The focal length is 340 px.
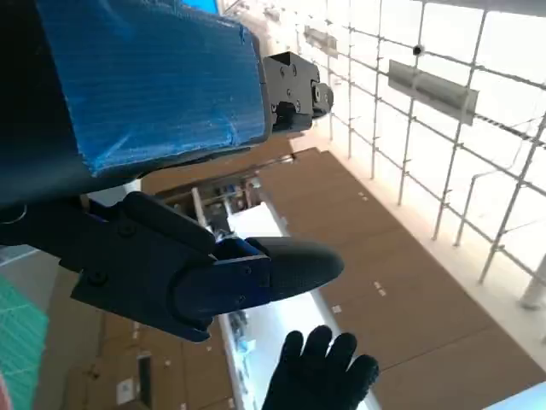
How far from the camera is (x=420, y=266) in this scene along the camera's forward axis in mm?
2287

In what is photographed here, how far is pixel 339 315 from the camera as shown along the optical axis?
209.3 cm

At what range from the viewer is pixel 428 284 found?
215.5 centimetres

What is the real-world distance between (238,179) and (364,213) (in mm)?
1866

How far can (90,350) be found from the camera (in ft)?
6.66

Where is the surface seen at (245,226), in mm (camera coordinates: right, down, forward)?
(-277, 205, 3501)

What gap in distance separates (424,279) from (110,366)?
1954 millimetres

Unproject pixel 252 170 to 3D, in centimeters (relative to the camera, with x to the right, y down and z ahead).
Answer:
(-23.6, -45.7, 418.6)

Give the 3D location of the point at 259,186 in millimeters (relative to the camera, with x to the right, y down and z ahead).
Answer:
(-130, -219, 3598)

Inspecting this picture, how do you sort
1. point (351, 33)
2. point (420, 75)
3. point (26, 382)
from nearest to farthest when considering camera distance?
point (26, 382) < point (420, 75) < point (351, 33)

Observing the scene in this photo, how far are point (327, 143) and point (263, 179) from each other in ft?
4.72

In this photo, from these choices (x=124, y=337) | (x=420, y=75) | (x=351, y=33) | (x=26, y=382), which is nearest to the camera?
(x=26, y=382)

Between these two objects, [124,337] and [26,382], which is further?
[124,337]

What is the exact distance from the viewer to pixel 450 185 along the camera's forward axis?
299.8cm

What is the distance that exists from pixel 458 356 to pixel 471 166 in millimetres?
1655

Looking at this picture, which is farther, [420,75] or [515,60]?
[420,75]

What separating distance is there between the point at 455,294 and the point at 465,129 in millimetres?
1430

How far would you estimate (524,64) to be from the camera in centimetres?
220.3

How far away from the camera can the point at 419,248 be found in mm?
2416

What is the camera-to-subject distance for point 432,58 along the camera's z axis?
2.86 m

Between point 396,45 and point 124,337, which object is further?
point 396,45

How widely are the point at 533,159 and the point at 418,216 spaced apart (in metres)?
1.09

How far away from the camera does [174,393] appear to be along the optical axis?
71.47 inches
